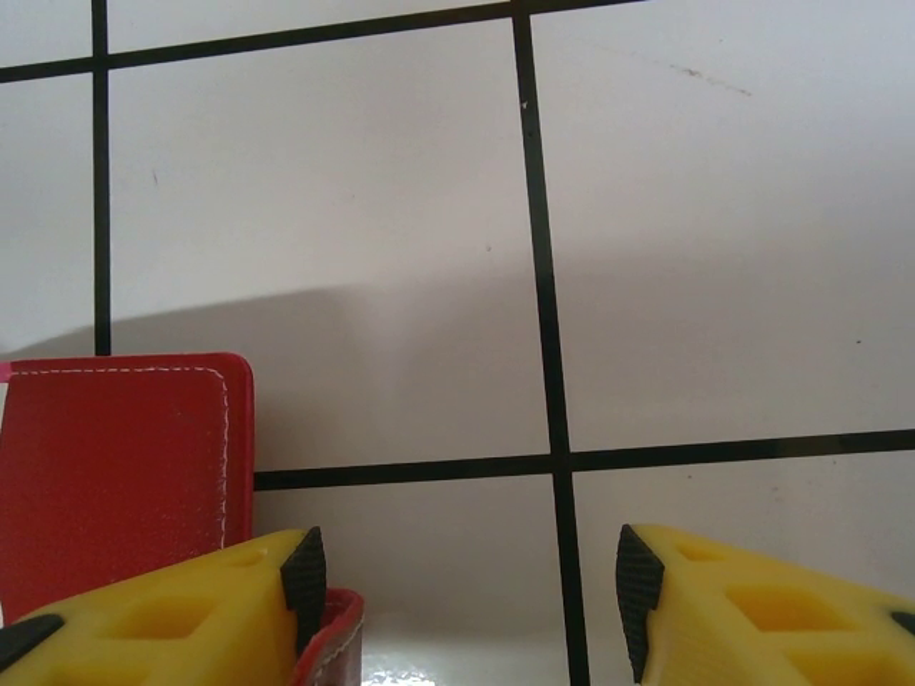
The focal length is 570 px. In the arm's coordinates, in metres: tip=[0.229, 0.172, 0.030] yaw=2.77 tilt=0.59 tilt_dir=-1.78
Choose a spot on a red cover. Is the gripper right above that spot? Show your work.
Red cover: pixel (129, 450)
Spot straight below the gripper: (480, 530)
Error right in the image ≈ -0.062 m
Error up in the image ≈ 0.018 m
Image right, in the arm's axes = (cos(yaw), sin(yaw)) = (cos(2.77), sin(2.77)) = (-0.932, 0.363)
Image up, in the arm's axes = (-sin(yaw), cos(yaw)) = (-0.363, -0.932)
Move = error right × image right + error up × image up = -0.062 × (-0.932, 0.363) + 0.018 × (-0.363, -0.932) = (0.051, -0.039) m
New position = tip + move = (0.229, 0.172) + (0.051, -0.039) = (0.280, 0.133) m
Distance to move = √(0.051² + (-0.039)²) = 0.064 m
Lined up (within 0.02 m)? 0.064 ≥ 0.02, so no
